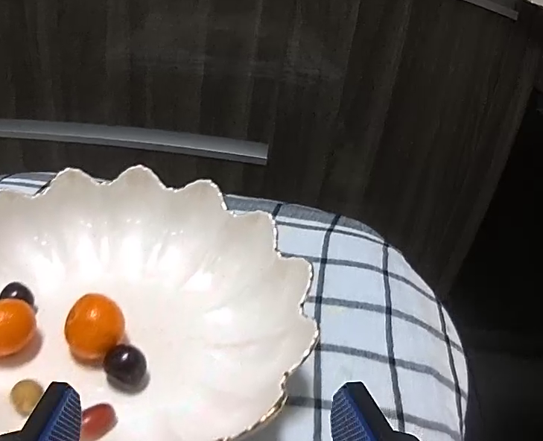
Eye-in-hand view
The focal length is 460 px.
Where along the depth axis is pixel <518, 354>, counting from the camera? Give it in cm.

about 60.2 centimeters

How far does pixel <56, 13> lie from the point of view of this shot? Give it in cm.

about 62.4 centimeters

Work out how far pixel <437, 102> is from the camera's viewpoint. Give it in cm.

about 70.2 centimeters

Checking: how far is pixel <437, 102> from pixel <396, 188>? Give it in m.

about 0.170 meters

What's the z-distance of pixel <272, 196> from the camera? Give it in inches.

about 31.9 inches

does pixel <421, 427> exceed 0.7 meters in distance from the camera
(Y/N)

N

